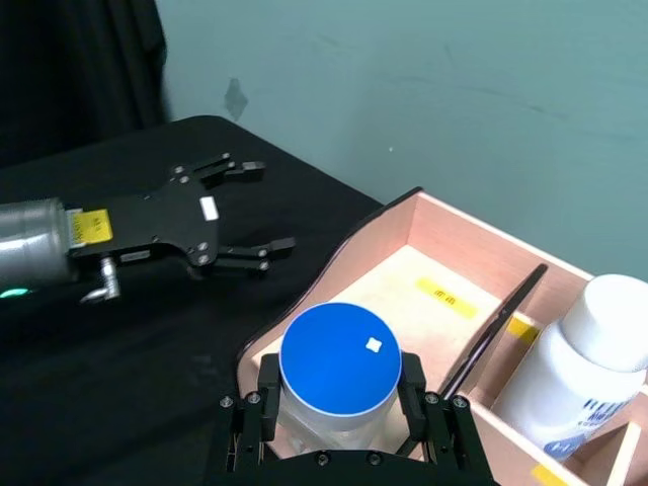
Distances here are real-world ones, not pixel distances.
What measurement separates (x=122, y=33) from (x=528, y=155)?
723 mm

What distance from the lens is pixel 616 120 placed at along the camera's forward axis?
330mm

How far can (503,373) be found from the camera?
267 mm

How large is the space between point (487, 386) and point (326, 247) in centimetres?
24.4

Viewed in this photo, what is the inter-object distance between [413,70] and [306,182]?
21.8 cm

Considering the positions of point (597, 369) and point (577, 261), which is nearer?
point (597, 369)

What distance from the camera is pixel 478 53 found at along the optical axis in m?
0.383

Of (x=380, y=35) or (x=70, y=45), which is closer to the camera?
(x=380, y=35)

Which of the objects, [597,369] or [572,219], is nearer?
[597,369]

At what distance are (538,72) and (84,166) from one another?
23.59 inches

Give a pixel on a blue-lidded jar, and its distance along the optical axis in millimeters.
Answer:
[339,374], 147 millimeters

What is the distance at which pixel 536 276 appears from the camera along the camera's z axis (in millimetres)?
260

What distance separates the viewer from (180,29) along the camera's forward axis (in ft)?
2.373

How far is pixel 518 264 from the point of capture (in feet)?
0.927

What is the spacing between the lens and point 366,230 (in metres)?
0.288

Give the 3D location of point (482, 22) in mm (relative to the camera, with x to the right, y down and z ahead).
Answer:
(150, -206, 369)

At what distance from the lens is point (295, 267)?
1.462 feet

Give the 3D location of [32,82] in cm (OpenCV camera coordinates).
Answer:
(-53.6, -30.0, 73.5)
